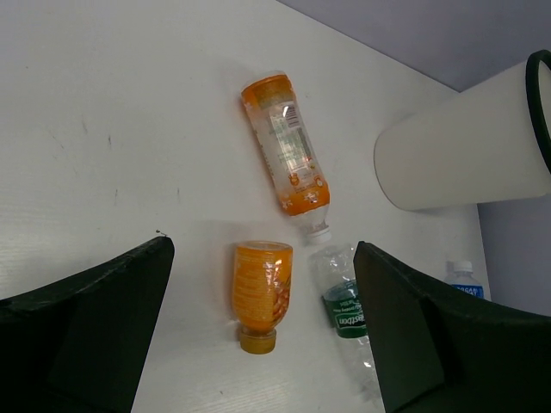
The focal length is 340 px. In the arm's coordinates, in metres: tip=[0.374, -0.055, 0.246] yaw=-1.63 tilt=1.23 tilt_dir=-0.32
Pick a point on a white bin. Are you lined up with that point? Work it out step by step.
White bin: pixel (465, 146)
Spot straight below the gripper: (132, 275)
Offset right in the image ≈ 0.372 m
Offset up in the image ≈ 0.181 m
Image right, in the arm's axes = (cos(yaw), sin(yaw)) = (cos(-1.63), sin(-1.63)) = (-0.059, -0.998)
Image up, in the arm's axes = (-sin(yaw), cos(yaw)) = (0.998, -0.059)
Move = offset right × image right + offset up × image up = 0.372 × (-0.059, -0.998) + 0.181 × (0.998, -0.059) = (0.159, -0.382) m
Target = tip + move = (0.374, -0.055) + (0.159, -0.382) = (0.533, -0.437) m
Length of the move = √(0.159² + (-0.382)²) = 0.414 m
Lined up (within 0.02 m)? 0.414 ≥ 0.02, so no
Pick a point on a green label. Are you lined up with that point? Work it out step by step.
Green label: pixel (347, 305)
Spot straight below the gripper: (132, 275)
Offset right in the image ≈ 0.251 m
Offset up in the image ≈ -0.028 m
Image right, in the arm's axes = (cos(yaw), sin(yaw)) = (cos(-1.63), sin(-1.63)) = (-0.059, -0.998)
Image up, in the arm's axes = (-sin(yaw), cos(yaw)) = (0.998, -0.059)
Move = offset right × image right + offset up × image up = 0.251 × (-0.059, -0.998) + (-0.028) × (0.998, -0.059) = (-0.043, -0.249) m
Target = tip + move = (0.374, -0.055) + (-0.043, -0.249) = (0.331, -0.304) m
Length of the move = √((-0.043)² + (-0.249)²) = 0.253 m
Lined up (within 0.02 m)? 0.253 ≥ 0.02, so no
